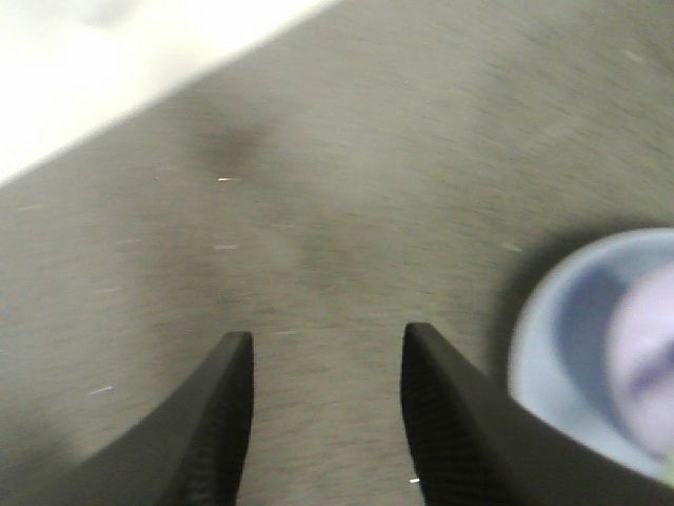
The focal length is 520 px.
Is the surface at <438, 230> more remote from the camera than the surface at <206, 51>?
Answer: No
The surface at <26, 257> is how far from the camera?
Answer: 436 millimeters
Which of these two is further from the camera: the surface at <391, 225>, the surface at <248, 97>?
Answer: The surface at <248, 97>
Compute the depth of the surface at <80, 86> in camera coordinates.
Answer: 417 millimeters
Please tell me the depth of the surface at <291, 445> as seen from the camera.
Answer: 344 millimeters
